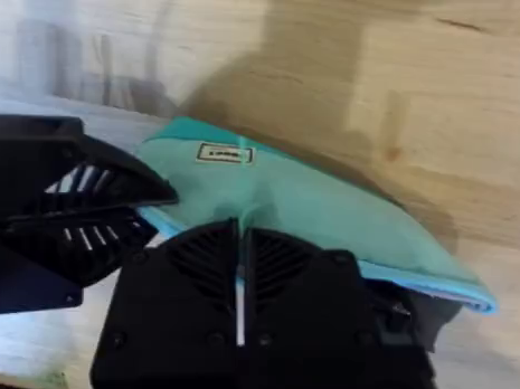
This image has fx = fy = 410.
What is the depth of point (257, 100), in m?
0.269
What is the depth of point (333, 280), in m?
0.150
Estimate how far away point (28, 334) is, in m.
0.365
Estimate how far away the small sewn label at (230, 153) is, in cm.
22.4
